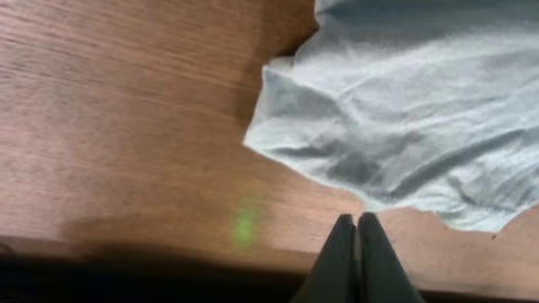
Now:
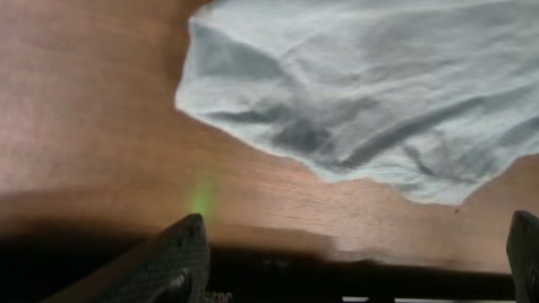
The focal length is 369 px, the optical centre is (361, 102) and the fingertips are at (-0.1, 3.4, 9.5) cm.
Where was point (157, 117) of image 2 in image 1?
[223, 151]
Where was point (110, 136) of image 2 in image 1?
[179, 168]
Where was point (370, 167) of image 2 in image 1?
[416, 197]
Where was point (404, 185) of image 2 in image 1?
[446, 213]
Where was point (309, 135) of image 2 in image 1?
[361, 167]
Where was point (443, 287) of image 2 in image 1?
out of view
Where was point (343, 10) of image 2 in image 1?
[399, 57]
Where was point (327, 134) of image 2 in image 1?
[376, 167]
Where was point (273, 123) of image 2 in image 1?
[329, 157]
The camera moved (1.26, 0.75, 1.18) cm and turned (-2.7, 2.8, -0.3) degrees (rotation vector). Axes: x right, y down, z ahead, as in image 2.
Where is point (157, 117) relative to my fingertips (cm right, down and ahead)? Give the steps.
In image 1: (223, 151)
Lens distortion: small
Without the rotation = (223, 151) rotated by (2.7, -2.8, 0.3) degrees = (203, 133)
Parallax in x = 203 − 157 = 46 px
Pixels from centre = 203 − 361 = -158 px
Depth = (focal length × move right − pixels from centre × move ahead) ÷ parallax = (369 × 1.26 − (-158) × 1.18) ÷ 46 = (464.94 − (-186.44)) ÷ 46 = 651.38 ÷ 46 = 14.2 cm
Right of the camera = (x − centre x) × depth ÷ focal length = (157 − 361) × 14.2 ÷ 369 = -7.9 cm
Down from the camera = (y − centre y) × depth ÷ focal length = (117 − 102) × 14.2 ÷ 369 = 0.6 cm
From the fingertips = (right, down, depth) − fingertips = (-7.9, 0.6, 14.2) − (-0.1, 3.4, 9.5) = (-7.8, -2.8, 4.7) cm
Would the fingertips close on that exact spot? no
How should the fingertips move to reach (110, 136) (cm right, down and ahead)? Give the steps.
In image 1: (179, 168)
Lens distortion: small
Without the rotation = (179, 168) rotated by (2.7, -2.8, 0.3) degrees = (157, 151)
Parallax in x = 157 − 110 = 47 px
Pixels from centre = 157 − 361 = -204 px
Depth = (focal length × move right − pixels from centre × move ahead) ÷ parallax = (369 × 1.26 − (-204) × 1.18) ÷ 47 = (464.94 − (-240.72)) ÷ 47 = 705.66 ÷ 47 = 15.0 cm
Right of the camera = (x − centre x) × depth ÷ focal length = (110 − 361) × 15.0 ÷ 369 = -10.2 cm
Down from the camera = (y − centre y) × depth ÷ focal length = (136 − 102) × 15.0 ÷ 369 = 1.4 cm
From the fingertips = (right, down, depth) − fingertips = (-10.2, 1.4, 15.0) − (-0.1, 3.4, 9.5) = (-10.1, -2.0, 5.5) cm
Would the fingertips close on that exact spot? no
